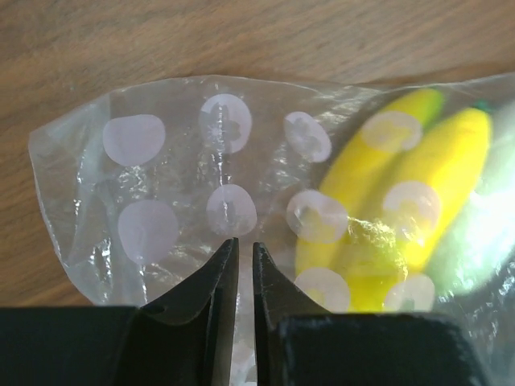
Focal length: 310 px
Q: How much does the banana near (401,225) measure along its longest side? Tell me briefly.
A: It measures roughly 12.0 centimetres.
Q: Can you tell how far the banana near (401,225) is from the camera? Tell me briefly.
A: Somewhere near 15.8 centimetres.
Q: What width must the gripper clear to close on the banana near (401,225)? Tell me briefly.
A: Something like 3.9 centimetres.
